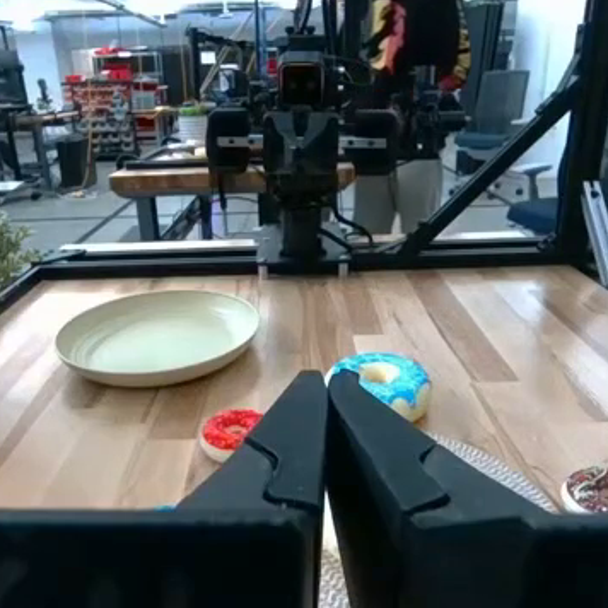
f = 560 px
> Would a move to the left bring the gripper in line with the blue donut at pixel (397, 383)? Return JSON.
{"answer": false}
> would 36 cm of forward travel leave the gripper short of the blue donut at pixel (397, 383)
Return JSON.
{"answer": false}
